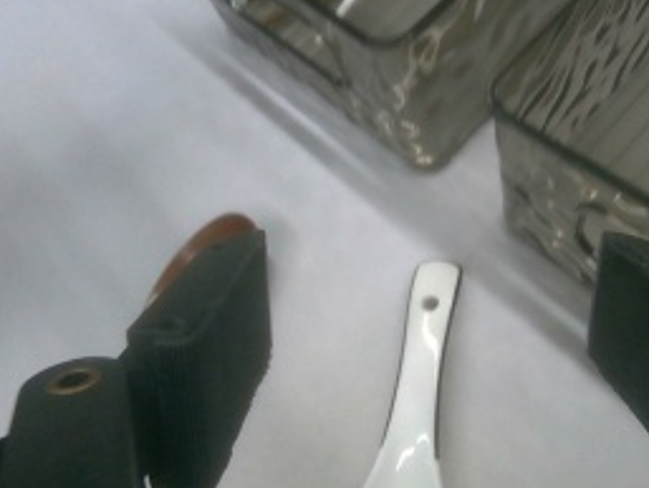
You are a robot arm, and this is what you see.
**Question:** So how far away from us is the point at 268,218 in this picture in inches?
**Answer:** 9.3 in

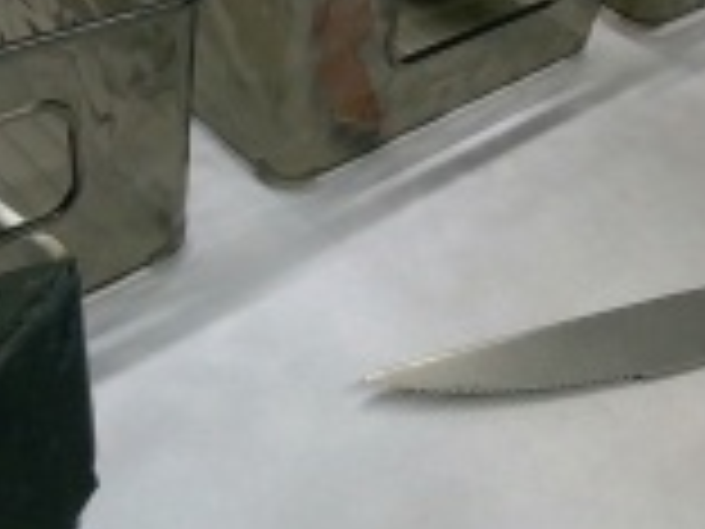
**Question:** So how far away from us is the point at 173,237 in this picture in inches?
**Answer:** 9.9 in

